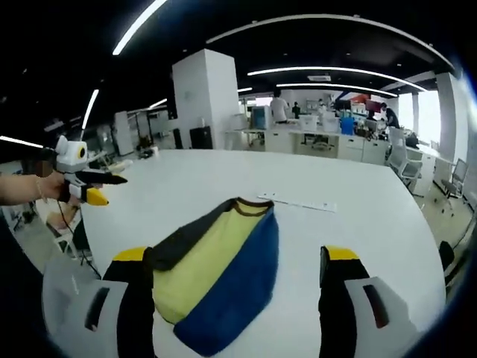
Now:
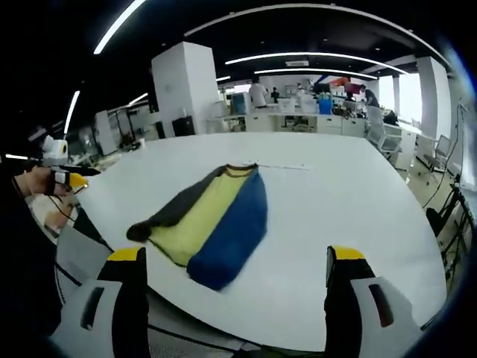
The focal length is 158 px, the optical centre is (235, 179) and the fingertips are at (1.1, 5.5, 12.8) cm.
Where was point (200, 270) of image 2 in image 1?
[187, 336]
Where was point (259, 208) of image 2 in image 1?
[268, 263]
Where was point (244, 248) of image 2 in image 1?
[241, 318]
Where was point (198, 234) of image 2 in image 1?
[193, 288]
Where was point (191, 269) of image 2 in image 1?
[178, 332]
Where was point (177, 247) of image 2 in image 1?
[167, 301]
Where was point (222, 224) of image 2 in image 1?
[222, 281]
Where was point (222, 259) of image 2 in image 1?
[214, 329]
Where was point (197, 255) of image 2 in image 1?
[186, 318]
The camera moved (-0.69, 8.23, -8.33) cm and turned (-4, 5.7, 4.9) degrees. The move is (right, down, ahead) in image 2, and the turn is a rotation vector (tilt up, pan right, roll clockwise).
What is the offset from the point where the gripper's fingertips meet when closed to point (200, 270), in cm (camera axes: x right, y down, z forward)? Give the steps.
Same point in image 1: (187, 336)
Lens distortion: too large to triangulate
Depth: about 24.4 cm
Right of the camera: about -6.3 cm
Down from the camera: about 16.3 cm
From the fingertips = (right, down, depth) - fingertips = (-6.3, 16.3, 24.4) - (1.1, 5.5, 12.8) = (-7.4, 10.8, 11.6) cm
Between the fingers? no
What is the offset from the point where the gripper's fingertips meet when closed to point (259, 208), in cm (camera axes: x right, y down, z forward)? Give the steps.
Same point in image 1: (268, 263)
Lens distortion: too large to triangulate
Depth: about 38.4 cm
Right of the camera: about 6.0 cm
Down from the camera: about 7.1 cm
From the fingertips = (right, down, depth) - fingertips = (6.0, 7.1, 38.4) - (1.1, 5.5, 12.8) = (4.9, 1.6, 25.6) cm
Between the fingers? no
